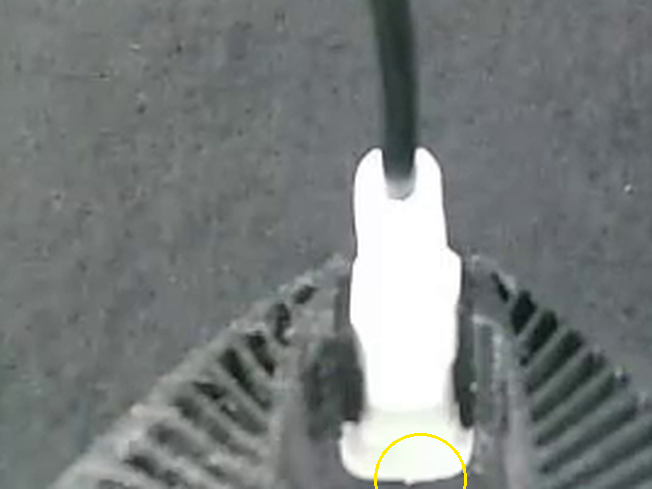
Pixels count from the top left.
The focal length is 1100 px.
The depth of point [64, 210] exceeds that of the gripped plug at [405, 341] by 109 millimeters.
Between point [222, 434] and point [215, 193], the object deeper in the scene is point [215, 193].
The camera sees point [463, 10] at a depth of 221 millimeters.
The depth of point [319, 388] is 117 millimeters.
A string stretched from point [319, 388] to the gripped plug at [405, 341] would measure 12 millimeters.
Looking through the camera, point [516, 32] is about 218 millimeters away.
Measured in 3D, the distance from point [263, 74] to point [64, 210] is 48 millimeters.
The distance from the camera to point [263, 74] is 228 millimeters.
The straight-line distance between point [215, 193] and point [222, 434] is 126 millimeters.
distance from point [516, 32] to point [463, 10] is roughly 12 millimeters
